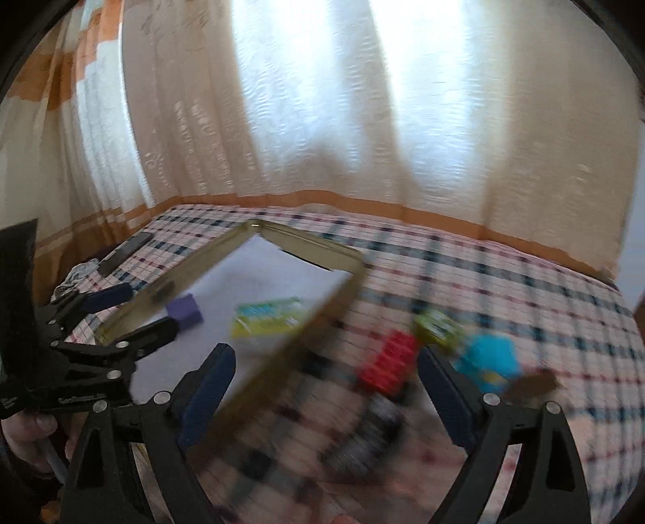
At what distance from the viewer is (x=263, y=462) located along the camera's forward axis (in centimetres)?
14.9

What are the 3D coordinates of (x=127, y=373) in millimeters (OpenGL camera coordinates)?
(-105, -51, -93)

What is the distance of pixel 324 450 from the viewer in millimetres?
159

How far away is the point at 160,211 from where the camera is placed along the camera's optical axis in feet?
2.08

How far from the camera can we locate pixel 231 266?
0.33m

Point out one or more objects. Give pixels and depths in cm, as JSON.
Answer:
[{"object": "box", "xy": [269, 317], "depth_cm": 22.8}, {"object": "block", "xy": [184, 309], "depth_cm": 25.3}, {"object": "red brick", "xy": [389, 363], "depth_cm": 19.9}]

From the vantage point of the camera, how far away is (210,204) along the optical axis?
581 millimetres

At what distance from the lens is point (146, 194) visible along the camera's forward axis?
589 millimetres

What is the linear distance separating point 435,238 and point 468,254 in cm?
6.2

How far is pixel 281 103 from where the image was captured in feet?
1.17

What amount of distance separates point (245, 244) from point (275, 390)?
236 millimetres

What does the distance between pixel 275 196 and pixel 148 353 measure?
430 millimetres

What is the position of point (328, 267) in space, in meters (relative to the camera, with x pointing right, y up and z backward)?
(0.004, 0.013, -0.321)

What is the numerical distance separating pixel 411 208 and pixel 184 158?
54.9 cm

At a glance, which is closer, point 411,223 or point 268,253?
point 268,253

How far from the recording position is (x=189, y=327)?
25.5 cm

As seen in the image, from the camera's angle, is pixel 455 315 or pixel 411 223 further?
pixel 411 223

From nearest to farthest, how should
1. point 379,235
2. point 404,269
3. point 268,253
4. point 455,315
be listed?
point 455,315 < point 404,269 < point 268,253 < point 379,235
